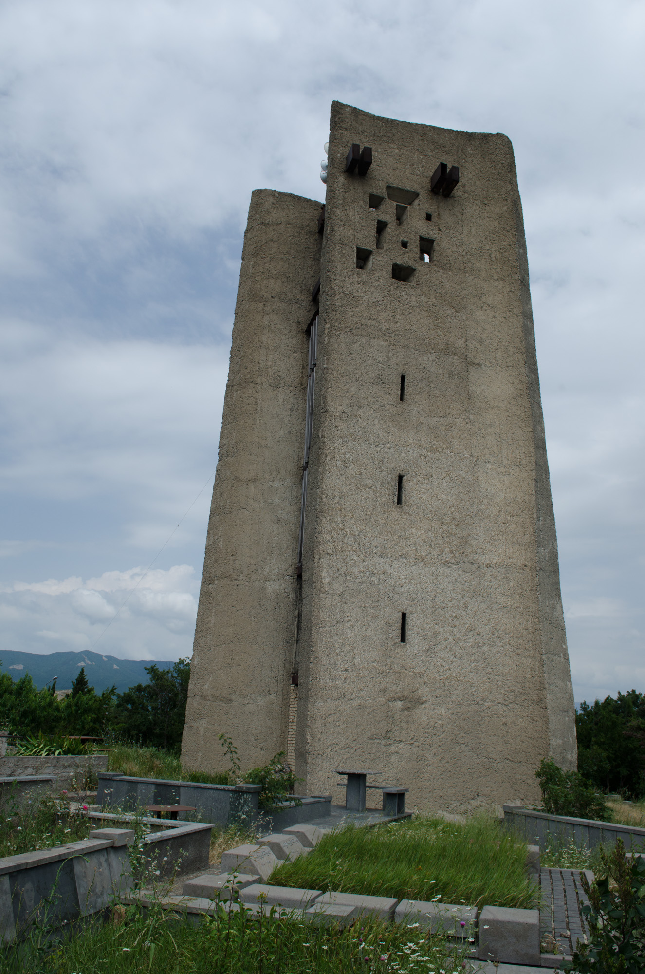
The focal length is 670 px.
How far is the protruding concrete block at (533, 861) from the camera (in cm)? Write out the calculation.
Opposite edges: (533, 844), (533, 874)
Real size ≈ 26.4 cm
Size in the image = 874 - 844 = 30 px
Depth = focal length · real size / size in the image = 670 · 26.4 / 30 = 589.6 cm
